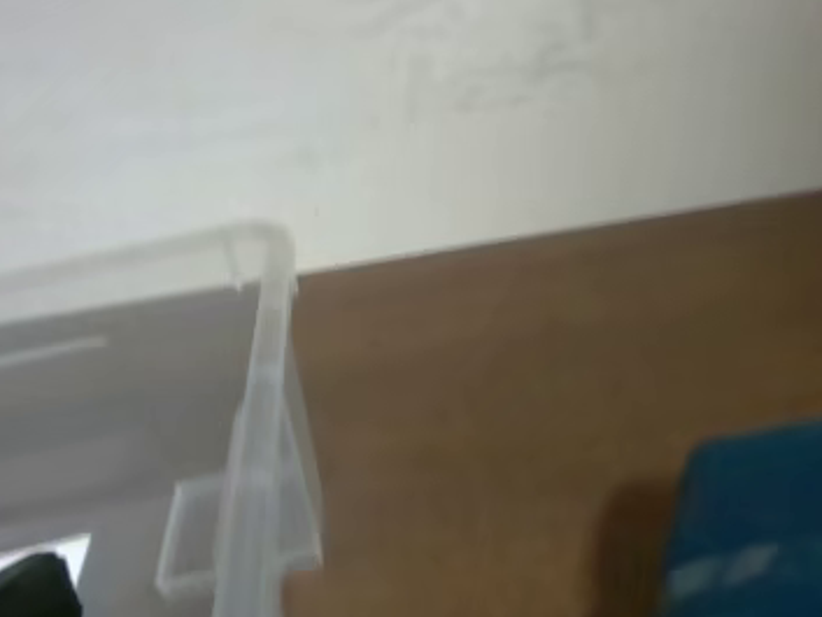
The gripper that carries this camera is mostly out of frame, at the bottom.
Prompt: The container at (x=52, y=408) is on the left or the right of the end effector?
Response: left

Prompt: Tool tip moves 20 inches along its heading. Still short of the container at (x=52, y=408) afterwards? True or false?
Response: false

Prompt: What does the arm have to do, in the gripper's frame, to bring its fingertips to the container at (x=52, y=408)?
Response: 7.2 inches to the left; 4.5 inches down; 9.1 inches forward

